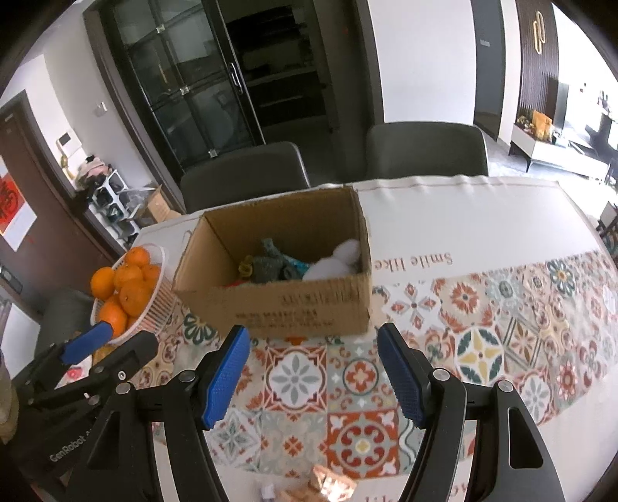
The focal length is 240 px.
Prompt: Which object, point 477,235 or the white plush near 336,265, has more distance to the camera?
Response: point 477,235

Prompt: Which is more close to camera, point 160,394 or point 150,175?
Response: point 160,394

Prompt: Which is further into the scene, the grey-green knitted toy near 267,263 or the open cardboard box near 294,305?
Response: the grey-green knitted toy

